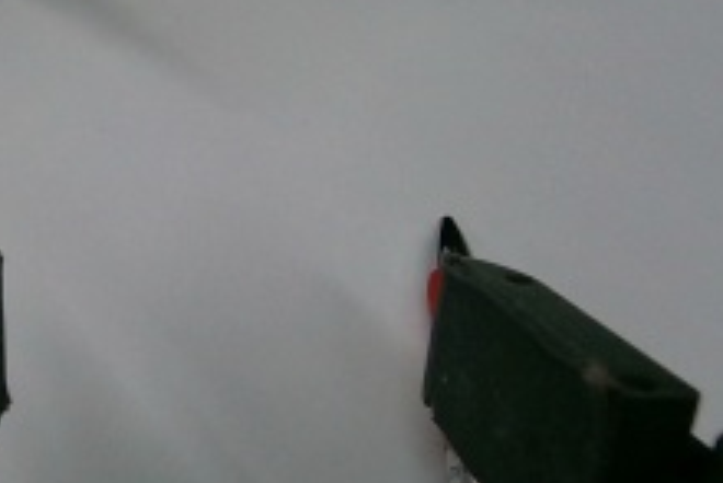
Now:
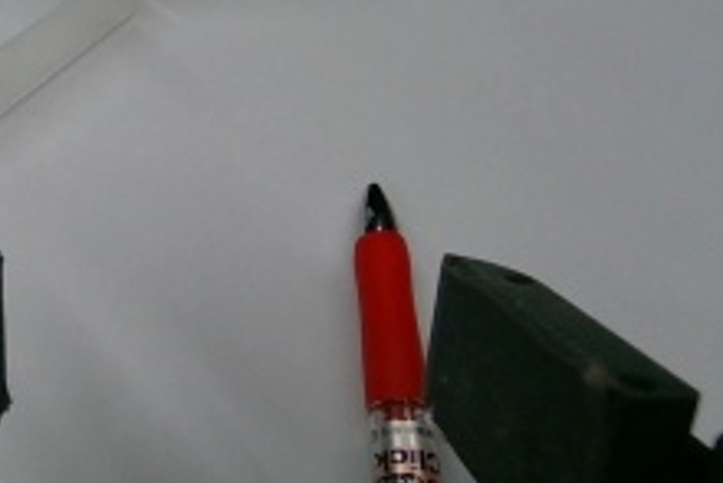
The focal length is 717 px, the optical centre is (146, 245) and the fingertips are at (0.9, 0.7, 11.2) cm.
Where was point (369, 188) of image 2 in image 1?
[442, 221]
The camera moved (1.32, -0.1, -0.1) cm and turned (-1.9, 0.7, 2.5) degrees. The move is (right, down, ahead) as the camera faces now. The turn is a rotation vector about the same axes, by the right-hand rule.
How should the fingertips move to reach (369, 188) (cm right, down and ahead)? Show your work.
Match in image 1: (442, 221)
Lens distortion: small
Corrected for the turn = (442, 221) rotated by (1.9, -0.7, -2.5) degrees = (431, 185)
Shift in x = 431 - 369 = 62 px
Pixels from centre = 431 - 146 = 285 px
Depth = (focal length · move right - pixels from centre · move ahead) / shift = (717 · 1.32 - 285 · (-0.1)) / 62 = (946.44 - (-28.5)) / 62 = 974.94 / 62 = 15.7 cm
Right of the camera = (x - centre x) · depth / focal length = (369 - 146) · 15.7 / 717 = 4.9 cm
Down from the camera = (y - centre y) · depth / focal length = (188 - 245) · 15.7 / 717 = -1.2 cm
Offset = (right, down, depth) - fingertips = (4.9, -1.2, 15.7) - (0.9, 0.7, 11.2) = (4.0, -1.9, 4.5) cm
If I closed now, would that point be between the fingertips? no
